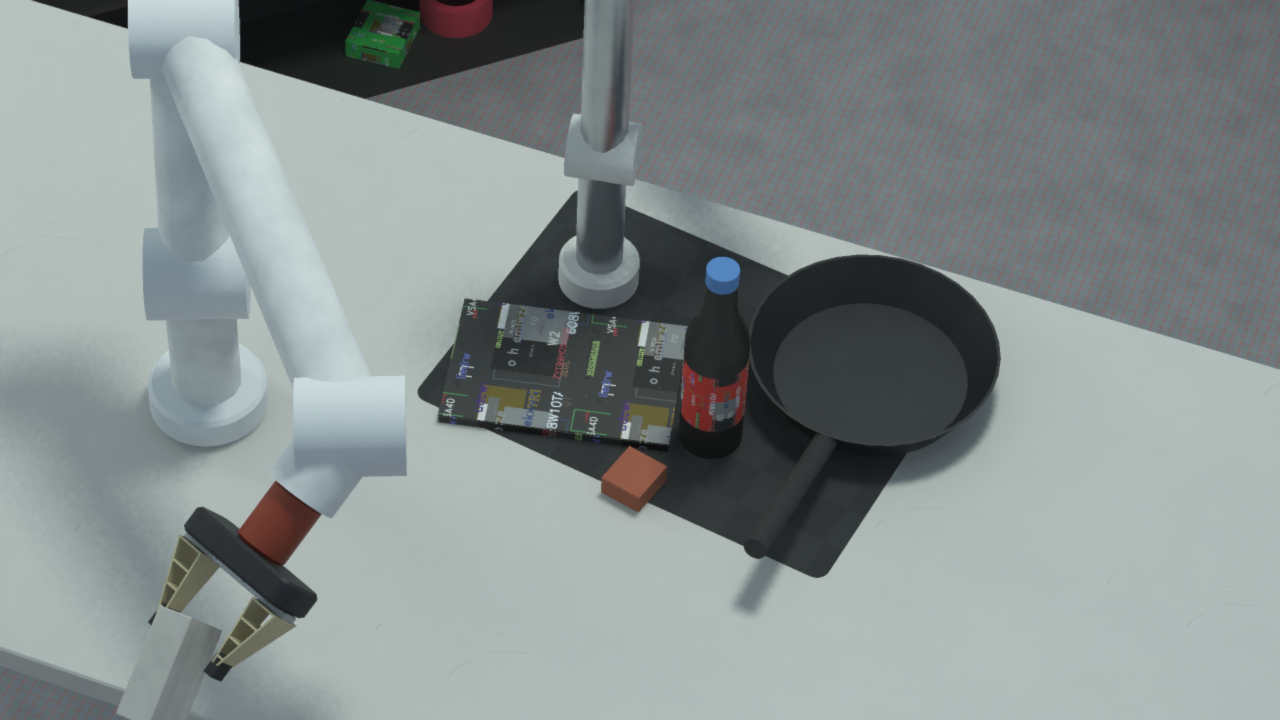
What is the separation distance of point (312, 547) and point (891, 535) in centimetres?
53.1

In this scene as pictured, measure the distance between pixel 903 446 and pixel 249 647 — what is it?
2.273ft

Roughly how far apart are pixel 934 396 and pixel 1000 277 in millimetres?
1264

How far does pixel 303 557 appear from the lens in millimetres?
3154

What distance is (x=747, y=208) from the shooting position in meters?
4.606

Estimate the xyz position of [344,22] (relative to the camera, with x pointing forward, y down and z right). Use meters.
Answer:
(4.795, -0.466, -0.408)

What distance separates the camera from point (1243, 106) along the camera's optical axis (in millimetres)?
4764

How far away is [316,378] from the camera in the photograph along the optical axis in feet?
9.370

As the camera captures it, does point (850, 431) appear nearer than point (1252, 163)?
Yes

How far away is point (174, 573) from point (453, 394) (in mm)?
462

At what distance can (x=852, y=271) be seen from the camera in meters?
3.362

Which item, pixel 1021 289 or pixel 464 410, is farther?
pixel 1021 289

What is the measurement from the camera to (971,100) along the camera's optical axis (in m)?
4.754

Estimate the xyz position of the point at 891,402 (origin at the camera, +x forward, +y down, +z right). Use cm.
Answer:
(329.3, 4.0, 23.9)

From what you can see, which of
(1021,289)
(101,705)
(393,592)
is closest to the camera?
(393,592)

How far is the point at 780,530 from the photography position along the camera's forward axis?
3.117m

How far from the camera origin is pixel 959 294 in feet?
10.947
